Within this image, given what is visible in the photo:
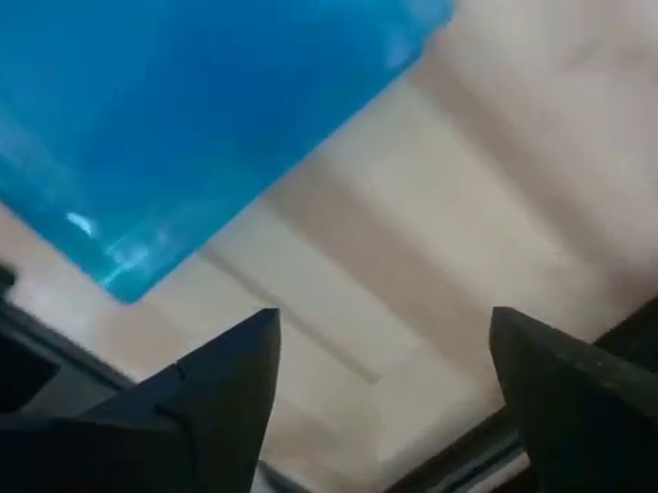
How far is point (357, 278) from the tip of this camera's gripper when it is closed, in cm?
13.1

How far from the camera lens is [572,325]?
0.811ft

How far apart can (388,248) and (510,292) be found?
0.239 ft

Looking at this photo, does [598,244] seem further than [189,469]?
Yes

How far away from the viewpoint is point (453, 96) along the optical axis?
202 millimetres

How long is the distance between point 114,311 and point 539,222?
235mm

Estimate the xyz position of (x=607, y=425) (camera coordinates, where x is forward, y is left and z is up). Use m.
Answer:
(0.065, -0.042, -0.027)

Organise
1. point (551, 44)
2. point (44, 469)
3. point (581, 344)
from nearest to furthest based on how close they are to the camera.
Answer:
point (44, 469) → point (581, 344) → point (551, 44)

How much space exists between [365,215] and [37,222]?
0.145 m

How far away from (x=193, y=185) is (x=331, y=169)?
0.218 ft

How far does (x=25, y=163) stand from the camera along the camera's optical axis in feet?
0.589

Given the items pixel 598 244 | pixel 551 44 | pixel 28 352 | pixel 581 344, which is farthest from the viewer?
pixel 28 352

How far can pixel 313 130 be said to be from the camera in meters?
0.181

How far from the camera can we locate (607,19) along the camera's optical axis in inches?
7.36

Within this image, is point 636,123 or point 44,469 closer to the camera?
point 44,469

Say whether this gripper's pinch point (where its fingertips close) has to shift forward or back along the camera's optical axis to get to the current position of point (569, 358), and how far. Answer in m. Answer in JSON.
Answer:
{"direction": "back", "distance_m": 0.033}

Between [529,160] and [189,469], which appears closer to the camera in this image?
[189,469]

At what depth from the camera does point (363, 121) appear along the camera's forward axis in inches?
8.17

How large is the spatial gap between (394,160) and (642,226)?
0.135 metres

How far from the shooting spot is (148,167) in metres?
0.181

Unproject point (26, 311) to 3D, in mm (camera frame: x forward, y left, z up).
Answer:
(251, 169, -36)

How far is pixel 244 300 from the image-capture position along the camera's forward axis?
0.810 feet

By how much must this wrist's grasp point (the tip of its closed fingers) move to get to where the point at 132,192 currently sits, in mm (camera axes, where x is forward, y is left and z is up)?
(75, 94, 41)

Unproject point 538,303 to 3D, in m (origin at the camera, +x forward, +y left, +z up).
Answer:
(0.242, -0.116, -0.032)

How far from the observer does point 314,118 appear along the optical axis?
18.0 centimetres

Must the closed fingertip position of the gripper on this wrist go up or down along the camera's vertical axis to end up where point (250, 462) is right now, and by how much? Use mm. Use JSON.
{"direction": "down", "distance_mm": 23}

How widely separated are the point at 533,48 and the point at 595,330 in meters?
0.160
